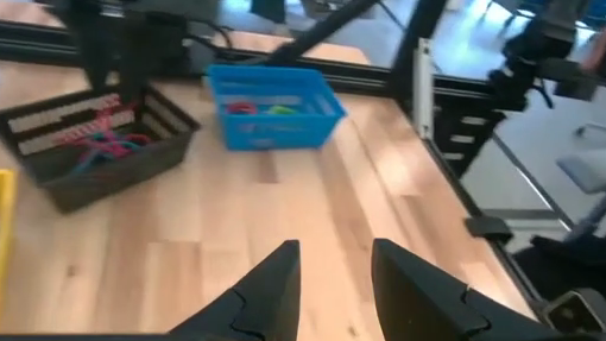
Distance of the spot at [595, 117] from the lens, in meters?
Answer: About 3.074 meters from the camera.
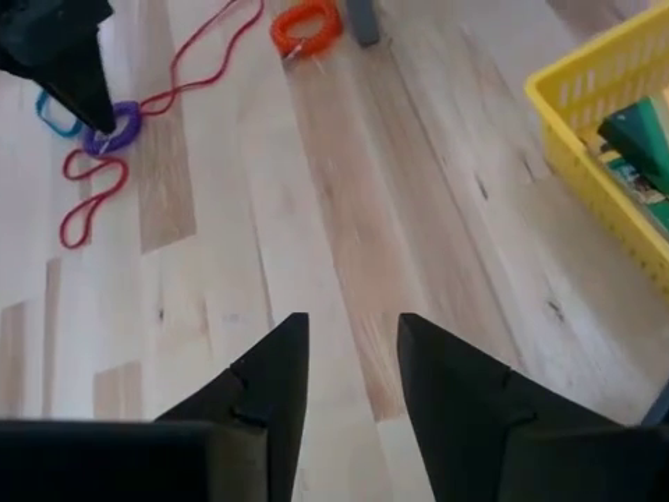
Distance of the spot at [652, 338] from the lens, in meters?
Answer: About 0.212 meters from the camera.
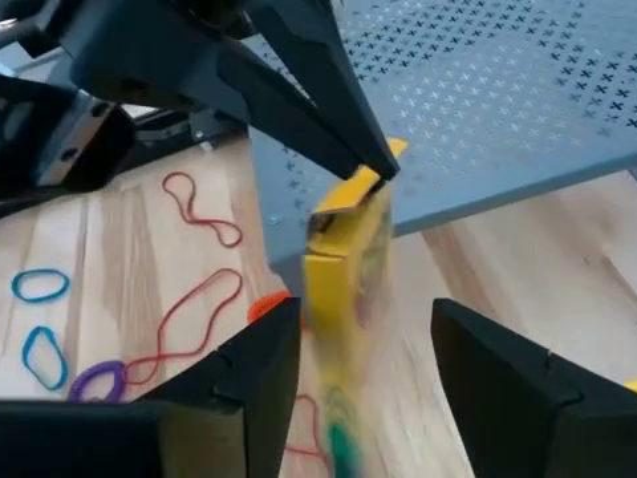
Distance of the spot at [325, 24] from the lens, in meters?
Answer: About 0.103 meters from the camera.
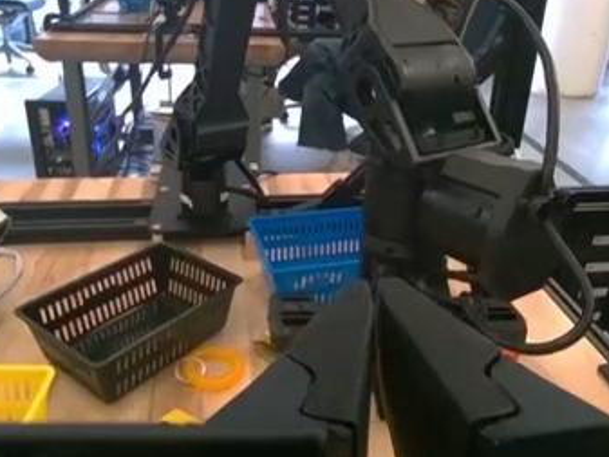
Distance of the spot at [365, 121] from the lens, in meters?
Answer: About 0.357 meters from the camera.
